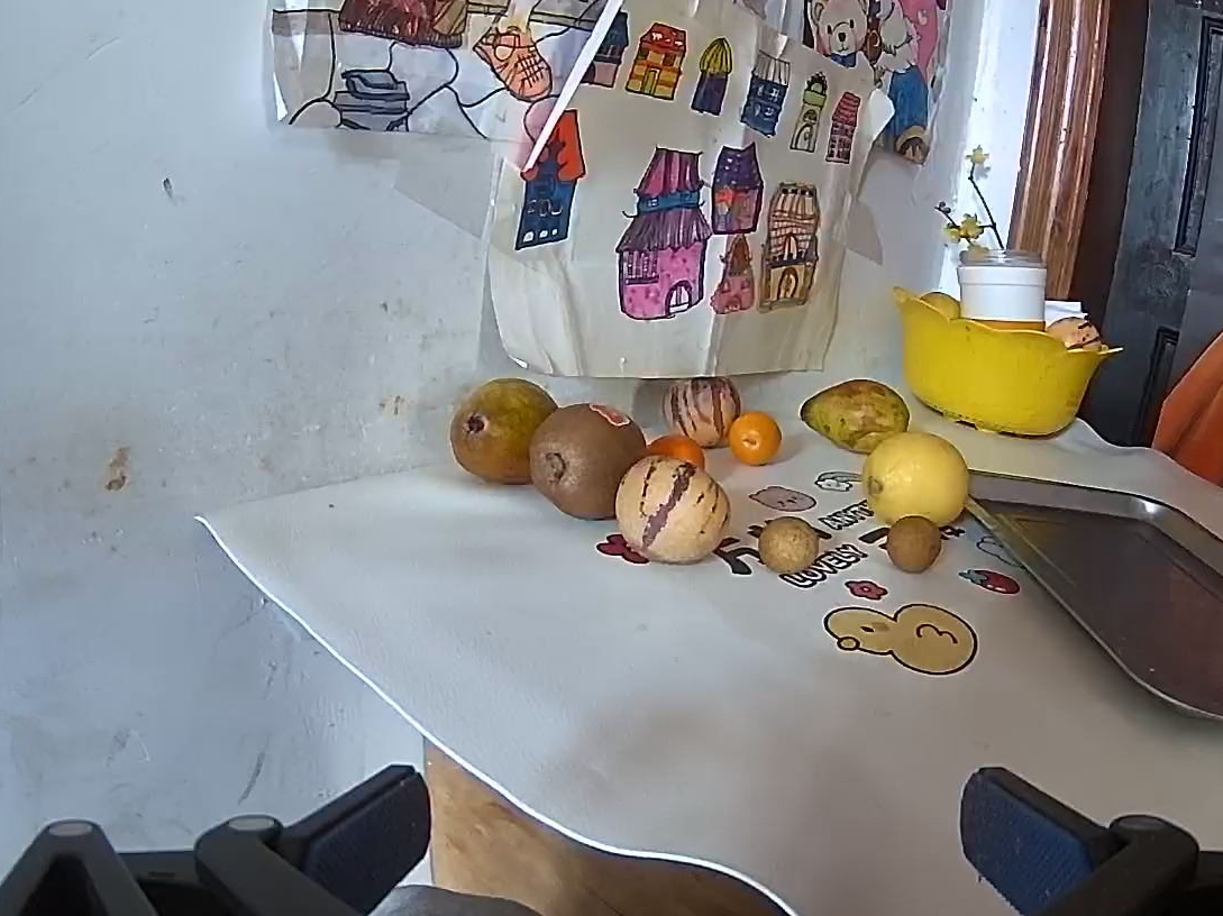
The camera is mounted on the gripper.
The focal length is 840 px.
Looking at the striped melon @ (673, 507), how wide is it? ~4.8 cm
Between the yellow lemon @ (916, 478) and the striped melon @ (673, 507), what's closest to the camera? The striped melon
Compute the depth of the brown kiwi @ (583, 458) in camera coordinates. ~36.9 cm
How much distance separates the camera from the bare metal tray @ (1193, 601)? ~41.8 cm
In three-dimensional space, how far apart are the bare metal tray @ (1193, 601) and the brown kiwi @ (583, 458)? ~34.6 cm
